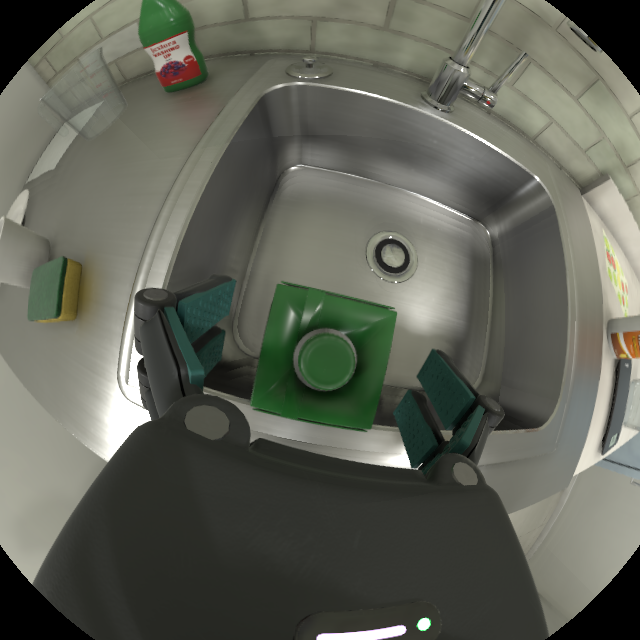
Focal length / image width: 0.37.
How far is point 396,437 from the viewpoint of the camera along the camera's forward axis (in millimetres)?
165

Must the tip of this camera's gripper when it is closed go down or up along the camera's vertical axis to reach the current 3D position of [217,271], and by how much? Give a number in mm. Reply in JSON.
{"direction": "up", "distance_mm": 76}

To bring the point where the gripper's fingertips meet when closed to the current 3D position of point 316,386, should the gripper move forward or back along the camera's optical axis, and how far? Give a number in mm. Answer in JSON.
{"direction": "back", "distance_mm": 25}

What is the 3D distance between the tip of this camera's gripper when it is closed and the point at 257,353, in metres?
0.23

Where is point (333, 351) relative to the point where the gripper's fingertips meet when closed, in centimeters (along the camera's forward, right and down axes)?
(-2.3, 0.4, -0.6)

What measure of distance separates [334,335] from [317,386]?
0.079ft

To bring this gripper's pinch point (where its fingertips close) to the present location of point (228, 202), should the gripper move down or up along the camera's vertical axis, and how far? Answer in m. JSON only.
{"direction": "up", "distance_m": 0.152}

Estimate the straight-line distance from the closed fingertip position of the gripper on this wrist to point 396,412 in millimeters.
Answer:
60

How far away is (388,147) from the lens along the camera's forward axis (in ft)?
0.94

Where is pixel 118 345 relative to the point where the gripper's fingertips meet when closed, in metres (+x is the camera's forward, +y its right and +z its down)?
(0.031, -0.186, 0.004)

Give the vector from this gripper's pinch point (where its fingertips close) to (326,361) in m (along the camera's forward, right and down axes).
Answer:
(-0.024, 0.001, -0.001)

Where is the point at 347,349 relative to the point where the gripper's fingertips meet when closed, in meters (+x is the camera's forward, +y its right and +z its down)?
(-0.023, 0.010, -0.006)

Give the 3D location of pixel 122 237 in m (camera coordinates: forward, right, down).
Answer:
(0.168, -0.198, -0.083)

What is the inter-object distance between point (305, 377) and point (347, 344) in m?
0.02

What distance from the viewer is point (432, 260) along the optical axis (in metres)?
0.36

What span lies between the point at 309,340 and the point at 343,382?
24 millimetres

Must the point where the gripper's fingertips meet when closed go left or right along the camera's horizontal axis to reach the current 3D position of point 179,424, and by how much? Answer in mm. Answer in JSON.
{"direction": "left", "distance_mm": 25}

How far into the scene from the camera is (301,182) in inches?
14.27

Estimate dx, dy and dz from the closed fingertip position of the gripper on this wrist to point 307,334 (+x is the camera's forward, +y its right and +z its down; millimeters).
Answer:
(-10, -9, -12)

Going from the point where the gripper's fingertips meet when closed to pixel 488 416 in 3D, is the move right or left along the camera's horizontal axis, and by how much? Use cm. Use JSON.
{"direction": "right", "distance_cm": 6.6}
